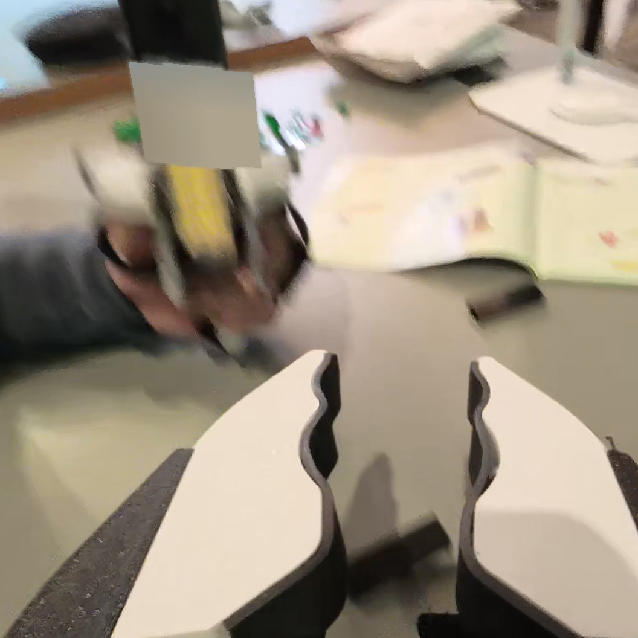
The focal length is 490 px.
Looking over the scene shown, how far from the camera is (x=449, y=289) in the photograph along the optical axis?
33.5 centimetres

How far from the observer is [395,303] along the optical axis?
332 millimetres

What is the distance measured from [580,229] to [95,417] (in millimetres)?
356

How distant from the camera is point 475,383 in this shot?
112mm

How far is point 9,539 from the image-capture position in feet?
0.810

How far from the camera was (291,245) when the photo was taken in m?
0.241

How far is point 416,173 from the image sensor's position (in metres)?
0.459

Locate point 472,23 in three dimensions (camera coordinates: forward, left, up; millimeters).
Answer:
(631, -197, 352)

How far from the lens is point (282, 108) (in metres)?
0.633

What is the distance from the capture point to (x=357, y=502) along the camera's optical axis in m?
0.224

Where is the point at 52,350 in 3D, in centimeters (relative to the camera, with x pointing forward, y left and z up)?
(34.5, 16.2, -2.5)

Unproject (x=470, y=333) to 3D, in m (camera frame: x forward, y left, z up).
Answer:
(0.298, -0.099, -0.010)

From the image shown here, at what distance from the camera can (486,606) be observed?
0.201 feet
